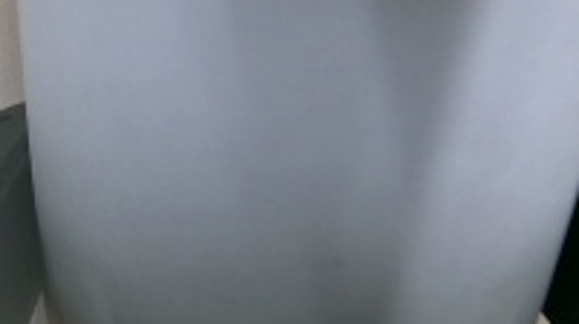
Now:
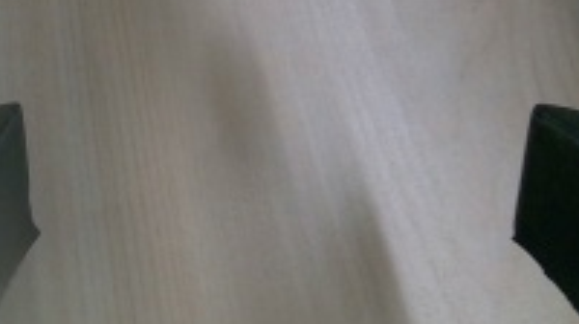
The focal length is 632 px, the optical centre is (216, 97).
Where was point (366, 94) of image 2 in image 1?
hidden
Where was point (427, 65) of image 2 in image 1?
hidden
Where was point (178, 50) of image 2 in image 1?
out of view
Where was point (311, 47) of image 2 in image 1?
out of view
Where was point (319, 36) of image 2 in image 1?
out of view
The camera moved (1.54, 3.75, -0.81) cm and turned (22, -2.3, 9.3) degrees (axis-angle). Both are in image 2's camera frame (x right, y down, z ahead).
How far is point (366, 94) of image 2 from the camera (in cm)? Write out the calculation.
Match in image 1: hidden, so can't triangulate
Depth ≈ 16.0 cm
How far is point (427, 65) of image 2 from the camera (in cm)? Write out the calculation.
Match in image 1: hidden, so can't triangulate
Depth ≈ 16.2 cm
